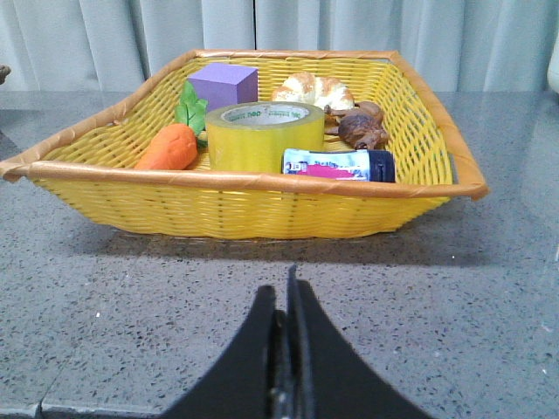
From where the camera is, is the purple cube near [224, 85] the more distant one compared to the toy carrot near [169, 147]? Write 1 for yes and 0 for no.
1
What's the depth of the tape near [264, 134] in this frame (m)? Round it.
I'd say 0.35 metres.
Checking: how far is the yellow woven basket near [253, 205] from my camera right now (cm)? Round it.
I'd say 26 centimetres.
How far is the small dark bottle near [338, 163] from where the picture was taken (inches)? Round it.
It's about 12 inches away.
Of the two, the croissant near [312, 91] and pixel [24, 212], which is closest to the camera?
Pixel [24, 212] is nearer.
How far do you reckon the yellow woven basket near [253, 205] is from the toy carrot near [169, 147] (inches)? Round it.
Straight line: 6 inches.
